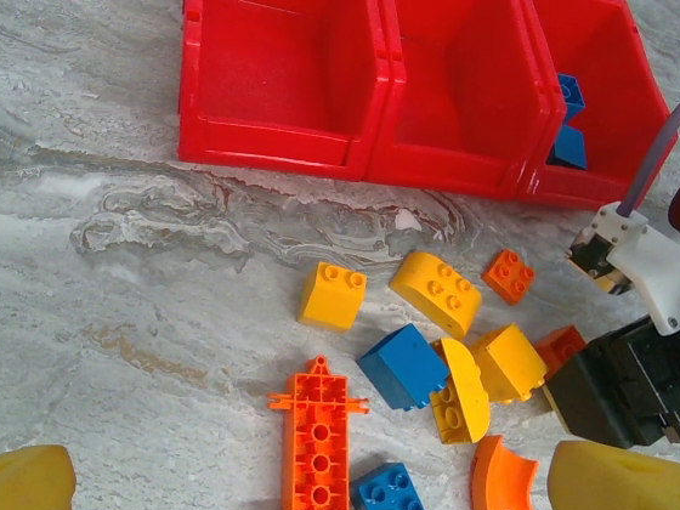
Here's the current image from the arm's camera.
In a Cartesian frame with y pointing up over the image, would subtracting the y of the small blue brick located at <384, 497> from the y of the orange brick located at <510, 278> give a positive or negative number?
Positive

Under the rule 'ignore the small blue brick located at <384, 497> unless it is the nearer of it and the blue cube located at <578, 108> to the lens', is the small blue brick located at <384, 497> ignored?
No

If the blue cube located at <578, 108> were moved slightly rightward in the frame, would it get farther from the small blue brick located at <384, 497> in the image?
Yes

If a plate must go to the right of both the small blue brick located at <384, 497> and the orange brick located at <510, 278> in the image, which one must it go beside, the orange brick located at <510, 278> or the small blue brick located at <384, 497>?
The orange brick

Would a gripper nudging the orange brick located at <510, 278> straight to the image's closest side edge push it left or right?
Right

Suppose someone stood far beyond both objects, looking straight back toward the camera. Which would be nearer to them, the blue cube located at <578, 108> or the small blue brick located at <384, 497>?
The blue cube

